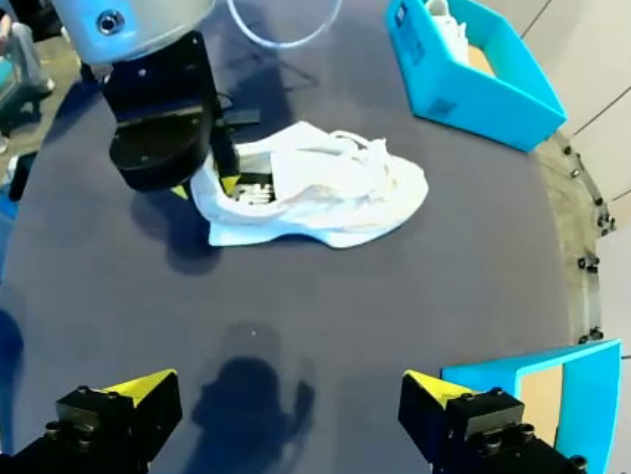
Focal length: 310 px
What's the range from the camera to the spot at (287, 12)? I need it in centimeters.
55.8 cm

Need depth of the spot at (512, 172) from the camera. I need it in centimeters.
51.4 cm

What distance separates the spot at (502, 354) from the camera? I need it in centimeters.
38.7 cm

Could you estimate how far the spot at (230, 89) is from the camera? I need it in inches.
17.7 in

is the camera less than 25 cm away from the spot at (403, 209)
no

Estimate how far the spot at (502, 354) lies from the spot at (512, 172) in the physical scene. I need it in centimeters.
34.3 cm

